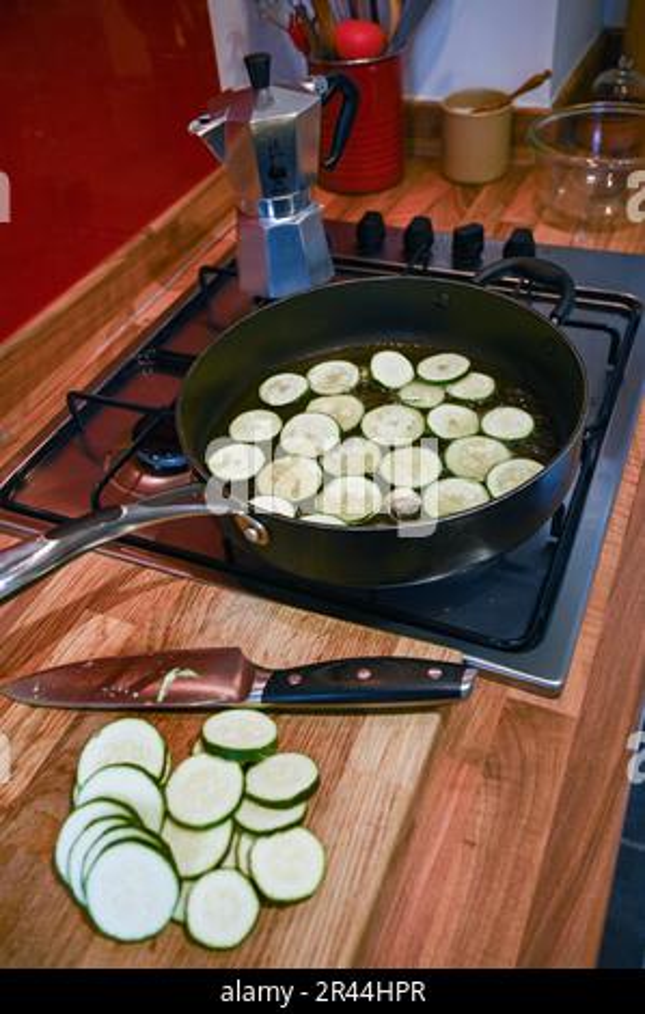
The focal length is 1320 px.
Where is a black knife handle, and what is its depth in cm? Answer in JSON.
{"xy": [369, 682], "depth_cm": 77.2}
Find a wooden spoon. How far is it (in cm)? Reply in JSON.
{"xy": [514, 93], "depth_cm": 126.2}
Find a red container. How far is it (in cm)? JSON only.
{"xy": [369, 126], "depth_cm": 125.6}
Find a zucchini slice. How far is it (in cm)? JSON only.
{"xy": [132, 892], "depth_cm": 70.3}
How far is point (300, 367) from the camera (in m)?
1.064
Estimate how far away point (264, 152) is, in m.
1.027
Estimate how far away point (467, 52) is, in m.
1.286
